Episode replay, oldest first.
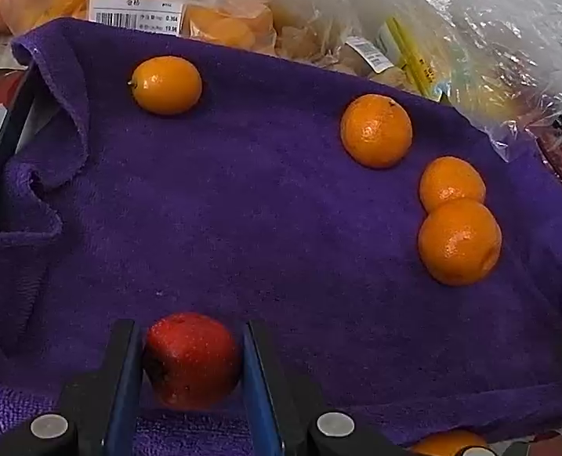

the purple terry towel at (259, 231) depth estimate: 21.8 cm
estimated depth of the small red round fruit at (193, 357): 10.8 cm
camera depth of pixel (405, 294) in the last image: 22.6 cm
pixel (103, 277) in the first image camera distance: 17.1 cm
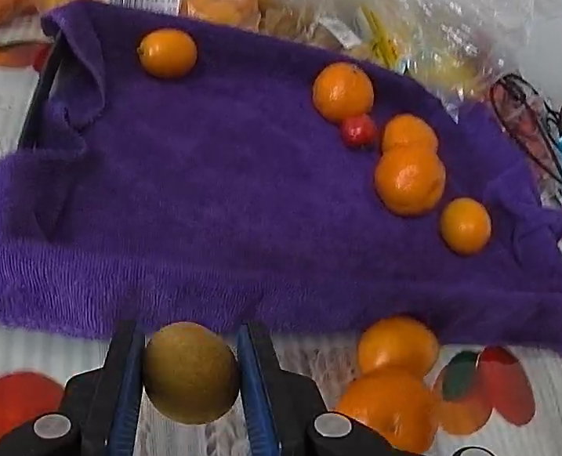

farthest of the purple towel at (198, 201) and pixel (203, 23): Pixel (203, 23)
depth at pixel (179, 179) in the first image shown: 21.9 cm
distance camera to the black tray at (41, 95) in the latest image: 20.6 cm
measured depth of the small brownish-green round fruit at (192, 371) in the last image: 10.5 cm
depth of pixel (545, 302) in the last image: 25.0 cm
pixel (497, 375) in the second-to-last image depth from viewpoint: 21.7 cm
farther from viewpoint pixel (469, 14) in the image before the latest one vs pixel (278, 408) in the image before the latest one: Pixel (469, 14) in the image before the latest one
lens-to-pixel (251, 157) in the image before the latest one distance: 24.9 cm
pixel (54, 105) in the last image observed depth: 20.3 cm
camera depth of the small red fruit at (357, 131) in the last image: 31.0 cm
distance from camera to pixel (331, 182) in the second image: 28.9 cm
